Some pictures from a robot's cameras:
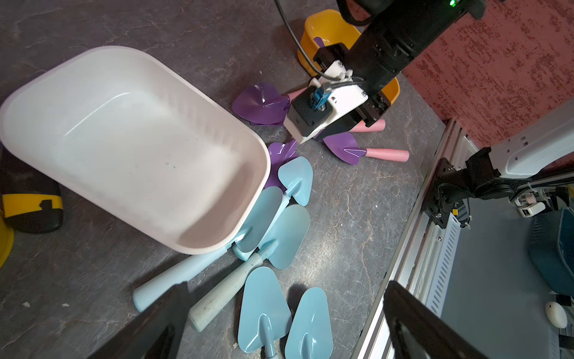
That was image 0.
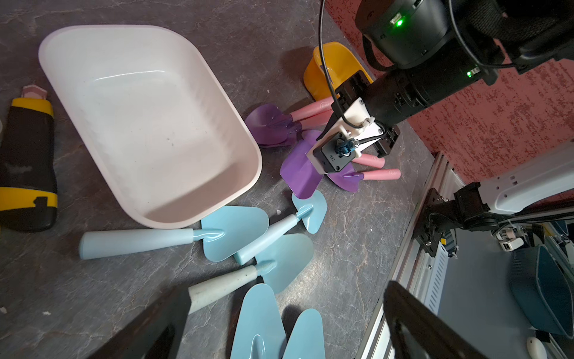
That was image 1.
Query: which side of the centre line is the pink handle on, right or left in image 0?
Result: right
